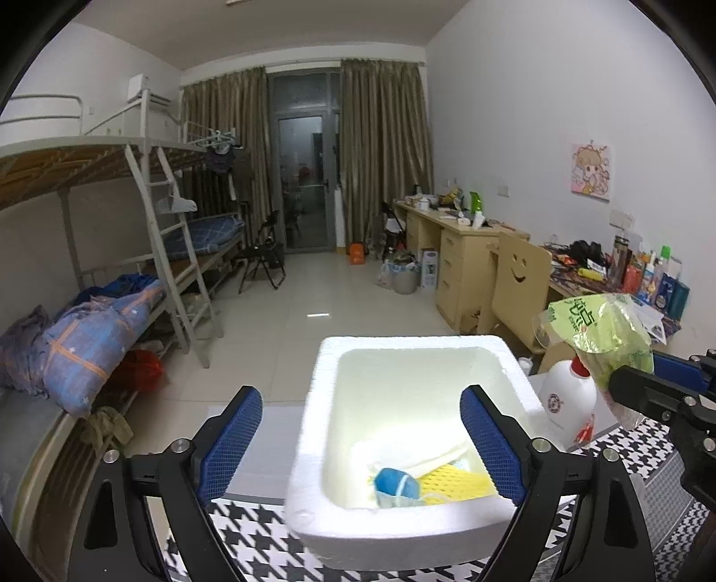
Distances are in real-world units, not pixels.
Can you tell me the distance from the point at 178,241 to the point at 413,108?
10.736 feet

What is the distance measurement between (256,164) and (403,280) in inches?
93.72

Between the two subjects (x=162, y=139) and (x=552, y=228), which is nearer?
(x=552, y=228)

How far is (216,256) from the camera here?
93.71 inches

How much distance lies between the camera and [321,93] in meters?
2.77

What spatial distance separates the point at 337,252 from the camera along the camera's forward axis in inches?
146.62

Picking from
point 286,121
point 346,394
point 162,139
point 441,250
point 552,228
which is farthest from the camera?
point 286,121

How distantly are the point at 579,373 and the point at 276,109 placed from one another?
4.00 m

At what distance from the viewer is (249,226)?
3279mm

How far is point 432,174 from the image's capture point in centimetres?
322.7

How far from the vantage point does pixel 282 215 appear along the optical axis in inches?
136.51

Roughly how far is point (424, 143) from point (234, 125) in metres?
2.48

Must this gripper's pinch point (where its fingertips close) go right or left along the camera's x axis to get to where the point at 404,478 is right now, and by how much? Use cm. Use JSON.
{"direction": "right", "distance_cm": 3.2}

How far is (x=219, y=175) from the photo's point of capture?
2918mm

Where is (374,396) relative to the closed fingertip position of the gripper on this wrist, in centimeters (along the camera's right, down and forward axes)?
(1.4, 4.8, 13.1)

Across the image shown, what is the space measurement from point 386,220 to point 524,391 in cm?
300.0

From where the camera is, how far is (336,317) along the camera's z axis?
2148 mm

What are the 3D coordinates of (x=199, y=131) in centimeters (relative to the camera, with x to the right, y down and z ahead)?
(-211.4, -236.5, 258.7)

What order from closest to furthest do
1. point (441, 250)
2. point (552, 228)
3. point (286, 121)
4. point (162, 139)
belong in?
point (552, 228) < point (441, 250) < point (162, 139) < point (286, 121)

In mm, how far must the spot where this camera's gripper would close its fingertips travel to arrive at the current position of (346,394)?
112

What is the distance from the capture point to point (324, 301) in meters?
2.41

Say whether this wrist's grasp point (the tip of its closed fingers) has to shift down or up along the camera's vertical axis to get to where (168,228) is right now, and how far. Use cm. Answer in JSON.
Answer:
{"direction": "up", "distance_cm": 52.1}

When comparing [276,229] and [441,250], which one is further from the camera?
[276,229]

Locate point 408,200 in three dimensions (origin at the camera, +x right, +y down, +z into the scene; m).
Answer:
(0.535, -1.238, 2.859)

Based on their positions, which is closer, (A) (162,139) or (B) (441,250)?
(B) (441,250)

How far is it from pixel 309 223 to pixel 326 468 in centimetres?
373.7

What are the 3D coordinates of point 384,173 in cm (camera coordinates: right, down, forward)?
(31.4, -177.6, 322.0)
